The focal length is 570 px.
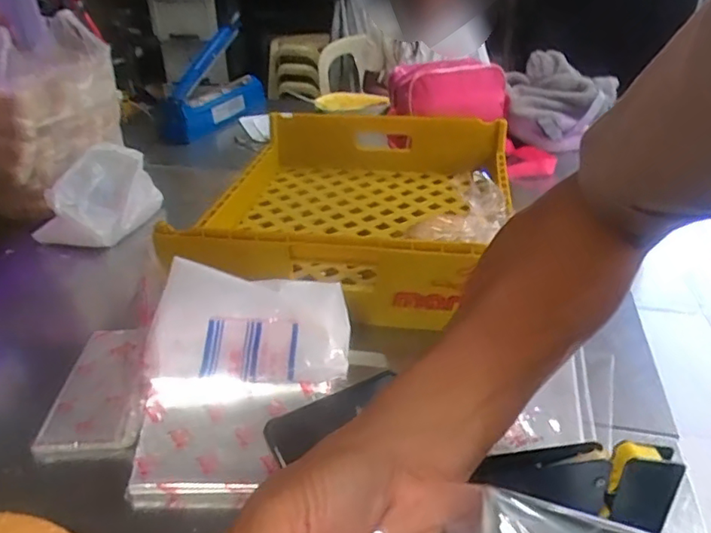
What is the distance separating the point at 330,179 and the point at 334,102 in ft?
1.98

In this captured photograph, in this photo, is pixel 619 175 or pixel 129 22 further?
pixel 129 22

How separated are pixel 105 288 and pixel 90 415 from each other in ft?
1.67

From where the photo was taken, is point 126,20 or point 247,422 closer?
point 247,422

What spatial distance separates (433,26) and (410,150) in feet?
3.66

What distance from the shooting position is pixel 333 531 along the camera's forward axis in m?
0.22

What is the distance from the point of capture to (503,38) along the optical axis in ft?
7.62

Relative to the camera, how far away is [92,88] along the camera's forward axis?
1.11m

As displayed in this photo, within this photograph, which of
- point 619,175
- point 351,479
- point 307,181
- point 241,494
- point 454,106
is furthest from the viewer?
point 454,106

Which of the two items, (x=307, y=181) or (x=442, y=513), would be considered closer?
(x=442, y=513)

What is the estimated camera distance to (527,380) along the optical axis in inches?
12.25

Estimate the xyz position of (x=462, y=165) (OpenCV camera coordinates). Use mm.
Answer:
(214, -202, 1139)

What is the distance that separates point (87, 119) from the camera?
1.08m

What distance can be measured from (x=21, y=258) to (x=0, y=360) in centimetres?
22.0

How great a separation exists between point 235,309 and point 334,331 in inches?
4.34

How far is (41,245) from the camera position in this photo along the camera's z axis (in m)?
0.97

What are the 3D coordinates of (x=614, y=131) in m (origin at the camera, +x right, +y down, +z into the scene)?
(0.144, -0.075, 0.317)

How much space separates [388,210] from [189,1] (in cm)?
208.7

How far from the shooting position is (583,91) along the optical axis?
132.5 cm

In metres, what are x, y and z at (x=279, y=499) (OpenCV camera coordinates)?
(-0.030, 0.091, 0.223)

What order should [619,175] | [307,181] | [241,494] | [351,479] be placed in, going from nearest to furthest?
1. [351,479]
2. [619,175]
3. [241,494]
4. [307,181]

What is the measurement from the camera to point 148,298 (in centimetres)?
64.7

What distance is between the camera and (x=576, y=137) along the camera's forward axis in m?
1.27
